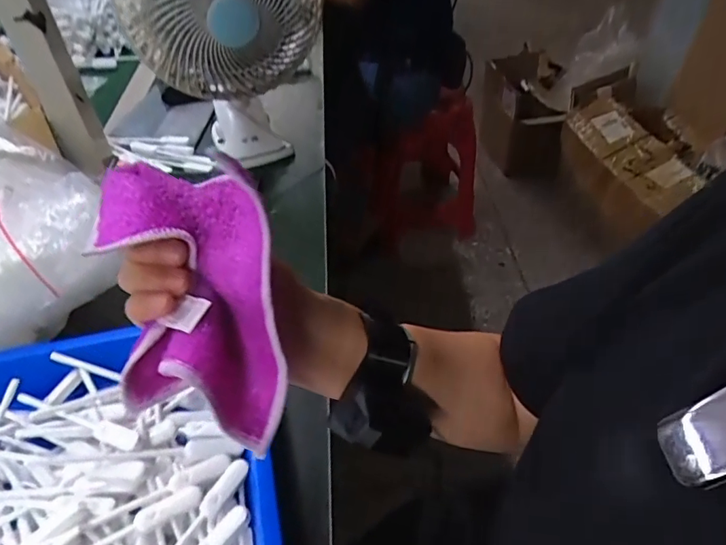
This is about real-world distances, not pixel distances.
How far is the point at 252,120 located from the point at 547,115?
1.553 meters

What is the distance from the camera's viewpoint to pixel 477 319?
4.750ft

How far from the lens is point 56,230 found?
0.436 m

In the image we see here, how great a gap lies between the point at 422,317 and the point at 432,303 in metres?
0.051

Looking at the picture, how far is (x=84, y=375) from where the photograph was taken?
0.439 metres

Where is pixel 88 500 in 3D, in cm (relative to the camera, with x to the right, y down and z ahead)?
(-18.6, 15.4, 34.7)

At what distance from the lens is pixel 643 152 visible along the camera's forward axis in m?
1.497

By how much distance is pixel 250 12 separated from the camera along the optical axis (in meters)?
0.497

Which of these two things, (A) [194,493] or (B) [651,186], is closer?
(A) [194,493]

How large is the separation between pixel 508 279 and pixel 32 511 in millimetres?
1374

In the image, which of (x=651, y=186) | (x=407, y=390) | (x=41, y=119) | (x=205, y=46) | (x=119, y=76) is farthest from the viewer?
(x=651, y=186)

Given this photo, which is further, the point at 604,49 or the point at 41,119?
the point at 604,49

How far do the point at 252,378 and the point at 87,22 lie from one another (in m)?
0.941

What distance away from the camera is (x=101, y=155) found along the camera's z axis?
0.681m

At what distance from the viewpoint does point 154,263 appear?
0.283 m

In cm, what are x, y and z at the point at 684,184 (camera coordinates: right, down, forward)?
(88.3, -24.2, 141.1)

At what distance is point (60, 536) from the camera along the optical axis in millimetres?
323

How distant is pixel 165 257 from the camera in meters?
0.284

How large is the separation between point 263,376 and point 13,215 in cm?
31.3

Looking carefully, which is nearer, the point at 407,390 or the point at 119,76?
the point at 407,390

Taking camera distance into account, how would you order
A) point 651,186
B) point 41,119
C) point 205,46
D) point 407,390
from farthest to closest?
point 651,186
point 41,119
point 205,46
point 407,390

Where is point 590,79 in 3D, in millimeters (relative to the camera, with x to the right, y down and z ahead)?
(916, -778, 2067)

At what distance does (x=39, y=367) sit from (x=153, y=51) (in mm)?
332
